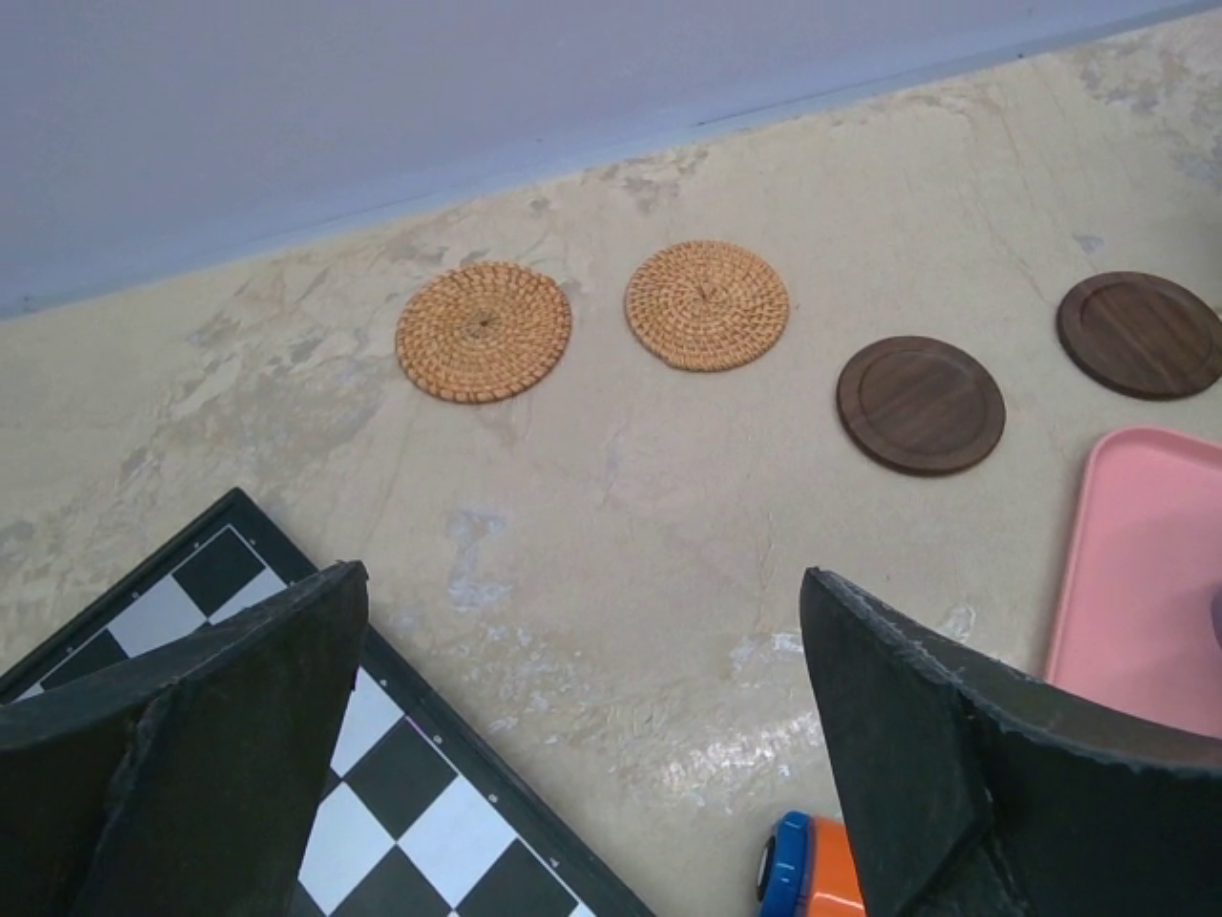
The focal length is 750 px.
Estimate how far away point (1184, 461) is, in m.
0.386
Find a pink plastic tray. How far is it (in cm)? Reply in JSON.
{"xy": [1135, 644], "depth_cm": 34.1}
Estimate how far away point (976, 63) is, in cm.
56.2
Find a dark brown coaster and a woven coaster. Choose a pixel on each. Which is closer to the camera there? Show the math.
Dark brown coaster: pixel (923, 409), depth ~ 40.5 cm
Woven coaster: pixel (485, 329), depth ~ 45.2 cm
Comparison: 40.5 < 45.2
Closer to the camera: dark brown coaster
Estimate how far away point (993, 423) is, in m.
0.398
